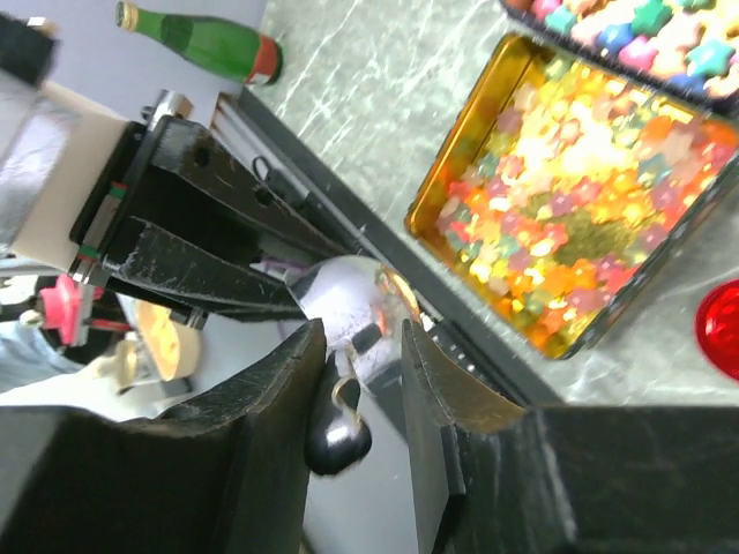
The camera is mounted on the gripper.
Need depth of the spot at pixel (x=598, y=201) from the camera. That's 12.5in.
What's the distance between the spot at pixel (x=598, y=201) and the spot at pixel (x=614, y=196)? Best guess: 0.4in.
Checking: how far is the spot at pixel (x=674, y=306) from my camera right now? I'd estimate 11.6in.
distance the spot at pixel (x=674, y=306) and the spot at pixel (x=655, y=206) Somewhere around 2.6in.
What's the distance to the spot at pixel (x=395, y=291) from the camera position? Roughly 6.8in.
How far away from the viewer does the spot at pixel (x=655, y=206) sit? 11.5in or so.
